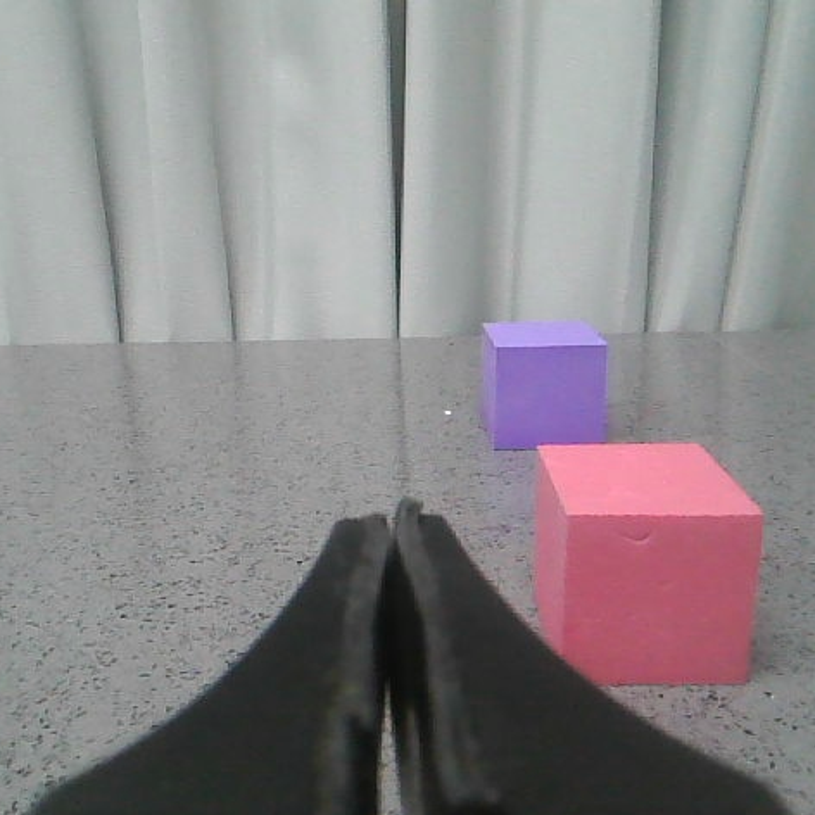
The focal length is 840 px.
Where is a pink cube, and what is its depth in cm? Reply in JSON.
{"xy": [650, 534], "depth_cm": 26.1}
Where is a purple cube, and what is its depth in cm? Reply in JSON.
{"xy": [543, 366], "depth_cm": 46.0}
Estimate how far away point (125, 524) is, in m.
0.401
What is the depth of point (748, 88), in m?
0.673
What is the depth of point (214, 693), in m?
0.074
